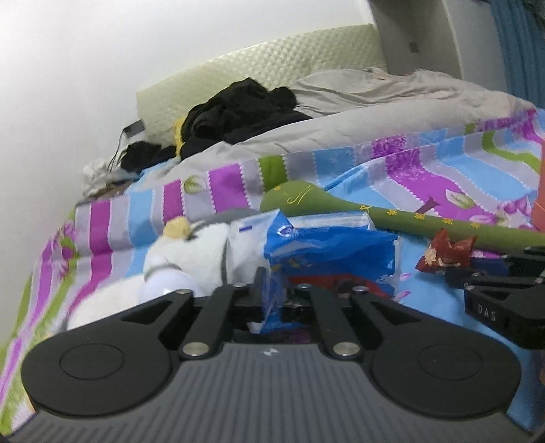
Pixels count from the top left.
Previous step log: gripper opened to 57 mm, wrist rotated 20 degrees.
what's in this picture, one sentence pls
A black gripper is in front of a messy bed with a colorful patterned cover, piled with white, blue and black soft items and a long green roll-like object.

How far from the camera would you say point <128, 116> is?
1.59m

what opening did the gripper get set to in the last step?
57 mm

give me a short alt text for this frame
Gripper over a cluttered bed

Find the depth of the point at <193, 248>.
0.22m

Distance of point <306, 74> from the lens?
1.57m

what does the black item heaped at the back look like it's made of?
It looks like soft fabric.

